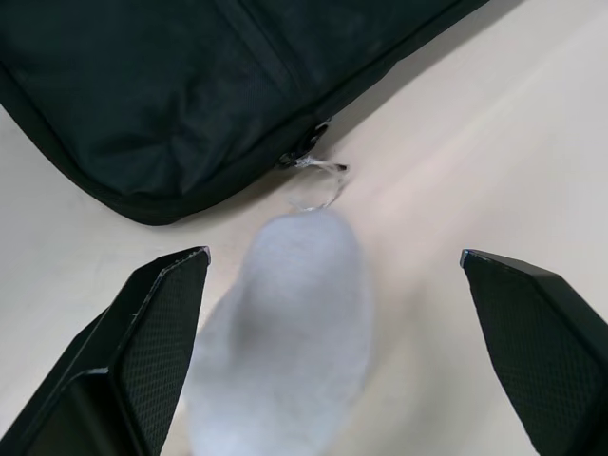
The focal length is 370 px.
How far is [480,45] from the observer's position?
0.20m

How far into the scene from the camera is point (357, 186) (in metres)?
0.16

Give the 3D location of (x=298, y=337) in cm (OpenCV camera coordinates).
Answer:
(-0.2, 3.7, 12.3)

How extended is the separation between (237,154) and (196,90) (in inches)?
1.08

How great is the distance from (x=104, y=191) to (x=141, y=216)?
0.01 metres

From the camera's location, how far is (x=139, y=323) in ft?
0.20

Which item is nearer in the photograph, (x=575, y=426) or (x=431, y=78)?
(x=575, y=426)

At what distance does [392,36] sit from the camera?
14.9 cm

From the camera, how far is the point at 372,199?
15.9 cm

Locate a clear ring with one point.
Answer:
(317, 180)

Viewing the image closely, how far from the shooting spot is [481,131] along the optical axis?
0.593ft

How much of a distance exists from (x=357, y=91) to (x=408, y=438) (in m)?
0.13

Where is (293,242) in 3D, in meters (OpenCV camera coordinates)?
(-0.004, 0.006, 0.141)

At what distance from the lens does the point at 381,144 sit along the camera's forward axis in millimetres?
171

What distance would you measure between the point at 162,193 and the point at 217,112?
3.5cm

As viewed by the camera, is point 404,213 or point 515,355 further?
point 404,213

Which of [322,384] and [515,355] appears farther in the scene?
[322,384]

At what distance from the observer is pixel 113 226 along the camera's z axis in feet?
0.48
